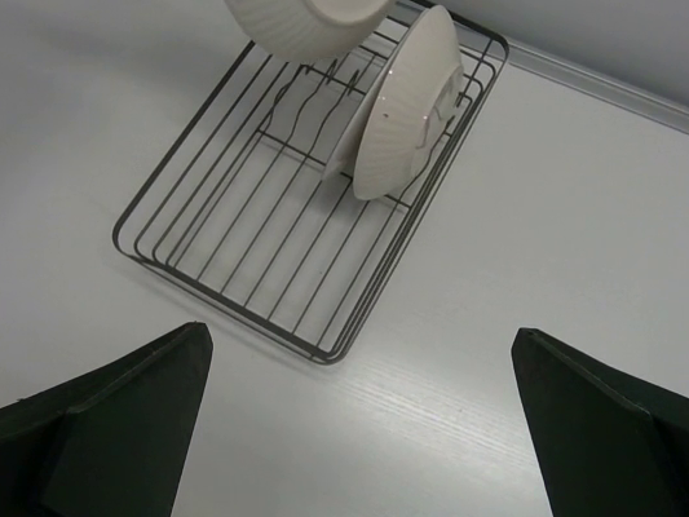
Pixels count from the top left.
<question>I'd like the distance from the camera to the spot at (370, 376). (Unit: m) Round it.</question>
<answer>Approx. 0.55 metres</answer>
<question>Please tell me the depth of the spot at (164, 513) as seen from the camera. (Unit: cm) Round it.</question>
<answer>Approx. 12 centimetres</answer>
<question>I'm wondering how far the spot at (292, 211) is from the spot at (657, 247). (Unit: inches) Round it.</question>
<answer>Approx. 17 inches</answer>
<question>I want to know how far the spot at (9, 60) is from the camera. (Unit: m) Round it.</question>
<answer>Approx. 0.67 metres</answer>
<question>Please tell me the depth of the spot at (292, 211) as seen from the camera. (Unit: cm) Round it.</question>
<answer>Approx. 60 centimetres</answer>
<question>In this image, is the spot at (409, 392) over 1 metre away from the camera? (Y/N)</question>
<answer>N</answer>
